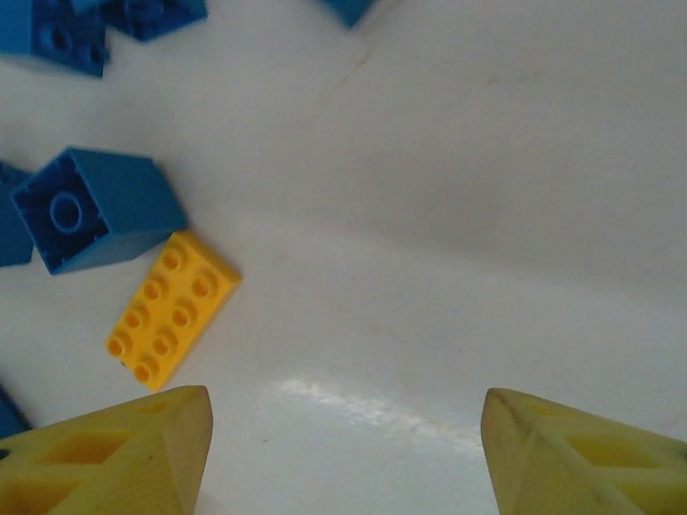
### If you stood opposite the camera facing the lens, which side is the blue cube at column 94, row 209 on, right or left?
right

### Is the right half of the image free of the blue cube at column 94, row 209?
yes

